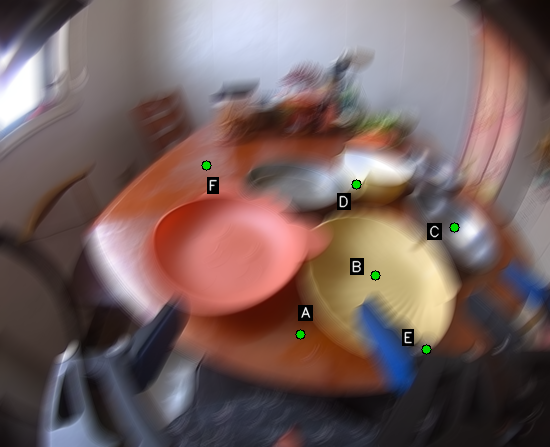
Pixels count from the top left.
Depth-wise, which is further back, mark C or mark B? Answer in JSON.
{"estimate": "mark C"}
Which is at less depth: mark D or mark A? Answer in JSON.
{"estimate": "mark A"}
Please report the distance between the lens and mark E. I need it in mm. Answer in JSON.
{"estimate_mm": 60}
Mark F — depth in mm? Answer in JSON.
{"estimate_mm": 366}
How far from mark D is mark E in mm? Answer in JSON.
{"estimate_mm": 220}
